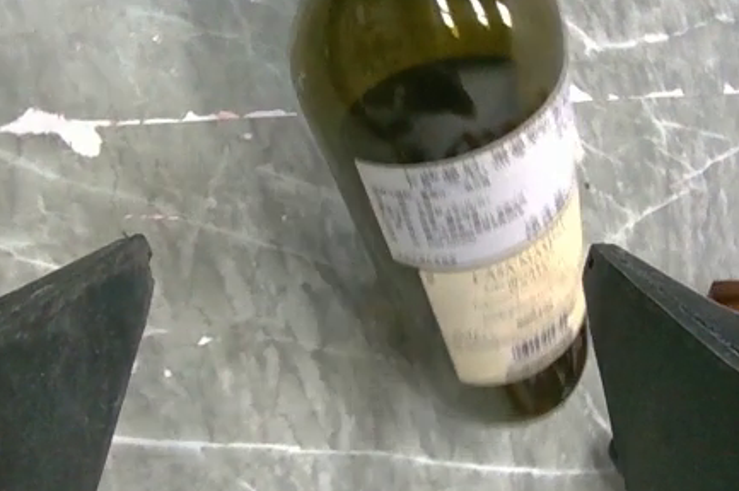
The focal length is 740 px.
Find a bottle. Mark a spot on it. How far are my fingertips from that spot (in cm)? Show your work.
Where the fingertips would meet: at (363, 258), depth ≈ 14.9 cm
Bottle: at (430, 75), depth ≈ 17.2 cm
Ahead = object depth − fingertip depth = 17.2 − 14.9 = 2.3 cm
Right of the fingertips ≈ 1.5 cm
Down from the fingertips ≈ -3.9 cm
Straight-line distance = √(ahead² + right² + down²) = √(2.3² + 1.5² + (-3.9)²) = 4.8 cm
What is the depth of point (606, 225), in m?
0.446
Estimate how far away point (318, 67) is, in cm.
18.4
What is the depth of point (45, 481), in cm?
10.6
